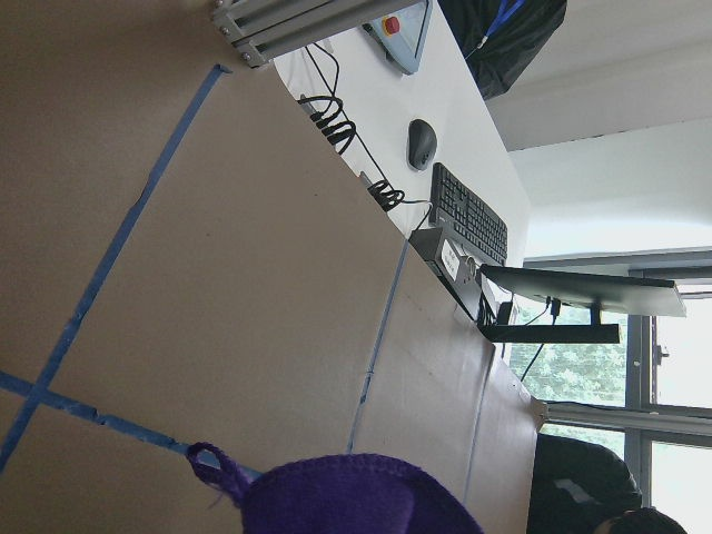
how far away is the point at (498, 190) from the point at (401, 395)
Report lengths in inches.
Around 35.2 inches.
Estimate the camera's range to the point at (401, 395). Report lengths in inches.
Approximately 30.9 inches.
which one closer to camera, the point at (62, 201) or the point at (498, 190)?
The point at (62, 201) is closer to the camera.
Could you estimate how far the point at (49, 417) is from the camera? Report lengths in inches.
Looks like 14.8 inches.
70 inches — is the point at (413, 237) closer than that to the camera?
yes
